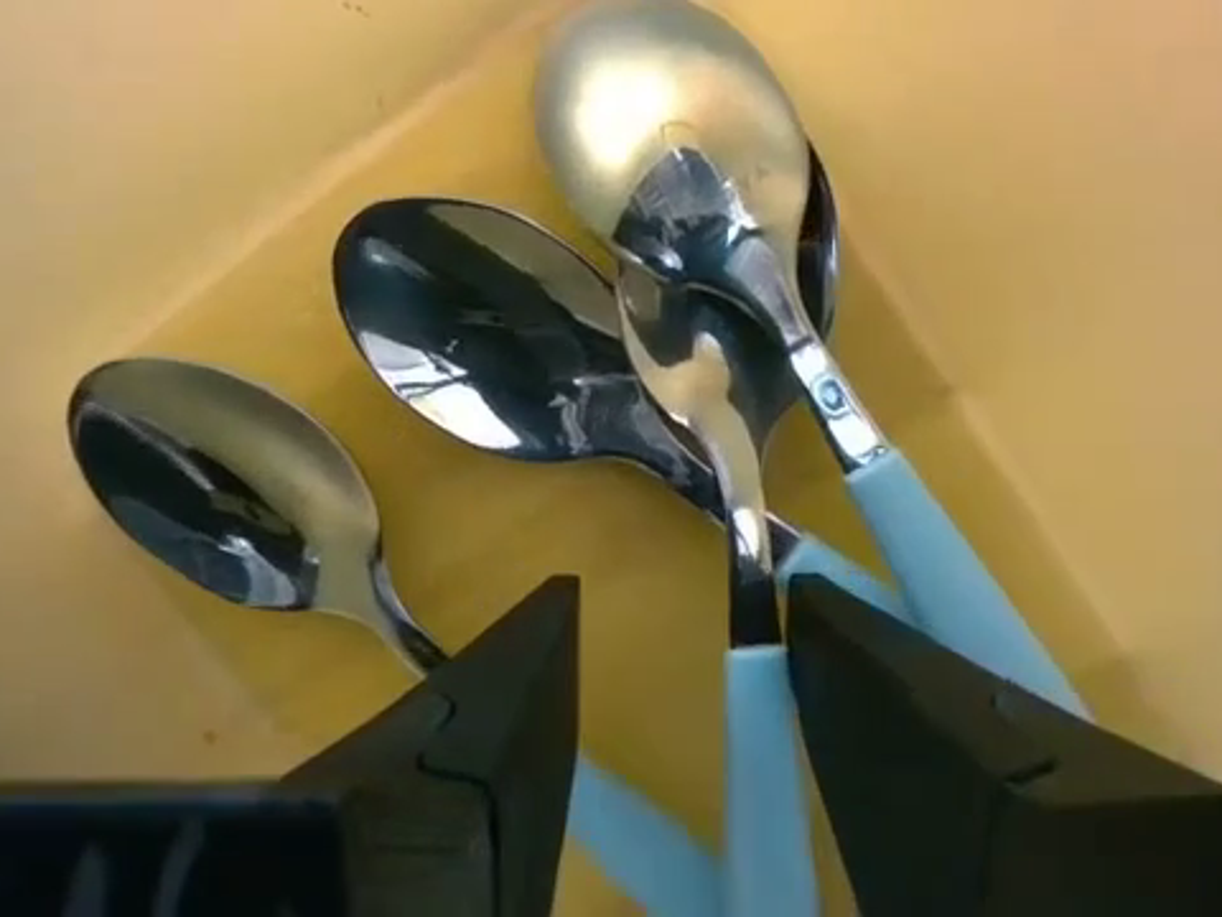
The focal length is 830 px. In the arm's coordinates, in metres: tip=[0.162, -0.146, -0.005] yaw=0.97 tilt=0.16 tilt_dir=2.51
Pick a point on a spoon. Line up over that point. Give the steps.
Spoon: at (230, 485)
Spot straight below the gripper: (684, 591)
Gap right in the picture ≈ -0.057 m
Gap up in the picture ≈ 0.018 m
Picture right, in the arm's axes = (cos(yaw), sin(yaw)) = (cos(0.97), sin(0.97)) = (0.565, 0.825)
Picture up, in the arm's axes = (-sin(yaw), cos(yaw)) = (-0.825, 0.565)
Move = gap right × picture right + gap up × picture up = -0.057 × (0.565, 0.825) + 0.018 × (-0.825, 0.565) = (-0.047, -0.037) m
New position = tip + move = (0.162, -0.146) + (-0.047, -0.037) = (0.115, -0.183) m
Length of the move = √((-0.047)² + (-0.037)²) = 0.060 m
Lined up before the move (within 0.02 m)? 0.060 ≥ 0.02, so no
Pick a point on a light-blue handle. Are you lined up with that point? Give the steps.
Light-blue handle: at (749, 742)
Spot straight below the gripper: (684, 591)
Gap right in the picture ≈ 0.006 m
Gap up in the picture ≈ -0.010 m
Picture right, in the arm's axes = (cos(yaw), sin(yaw)) = (cos(0.97), sin(0.97)) = (0.565, 0.825)
Picture up, in the arm's axes = (-sin(yaw), cos(yaw)) = (-0.825, 0.565)
Move = gap right × picture right + gap up × picture up = 0.006 × (0.565, 0.825) + (-0.010) × (-0.825, 0.565) = (0.012, -0.001) m
New position = tip + move = (0.162, -0.146) + (0.012, -0.001) = (0.174, -0.147) m
Length of the move = √(0.012² + (-0.001)²) = 0.012 m
Lined up (within 0.02 m)? 0.012 < 0.02, so yes
